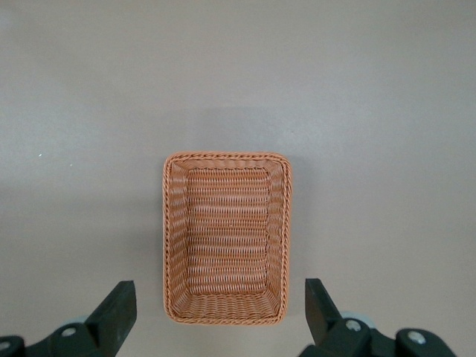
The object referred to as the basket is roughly 337 mm long.
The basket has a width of 240 mm.
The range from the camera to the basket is 604 mm.
